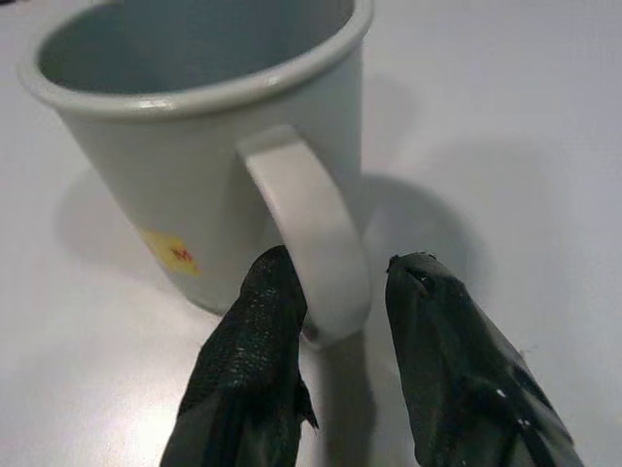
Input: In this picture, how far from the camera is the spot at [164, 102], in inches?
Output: around 2.9 inches
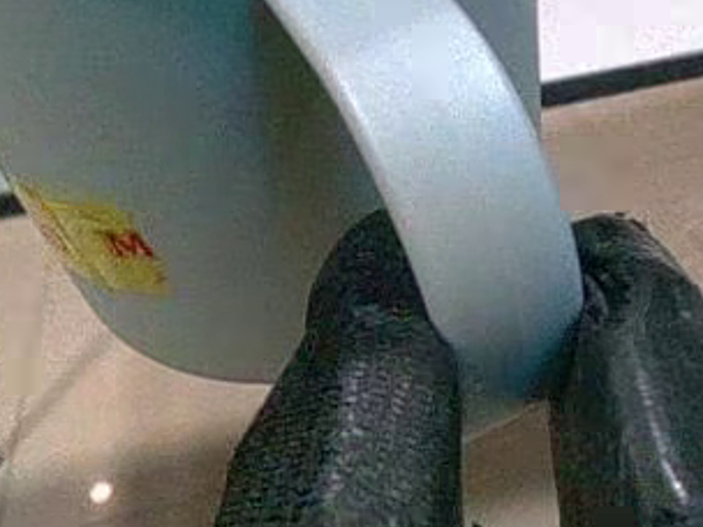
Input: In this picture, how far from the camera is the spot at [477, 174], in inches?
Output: around 2.7 inches
